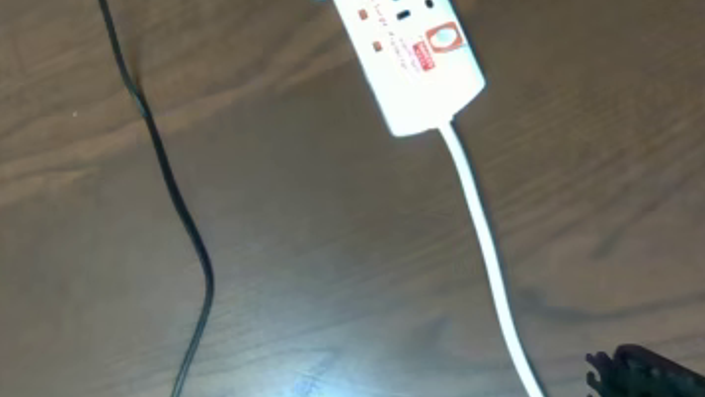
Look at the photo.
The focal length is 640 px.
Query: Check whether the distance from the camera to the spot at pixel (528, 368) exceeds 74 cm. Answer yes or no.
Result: no
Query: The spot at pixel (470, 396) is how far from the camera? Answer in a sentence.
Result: It's 43.8 cm away.
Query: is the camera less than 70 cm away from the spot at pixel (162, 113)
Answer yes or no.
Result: yes
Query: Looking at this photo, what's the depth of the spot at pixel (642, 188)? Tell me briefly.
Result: Close to 42.9 cm.
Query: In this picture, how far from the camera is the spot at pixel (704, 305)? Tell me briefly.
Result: Roughly 43.0 cm.
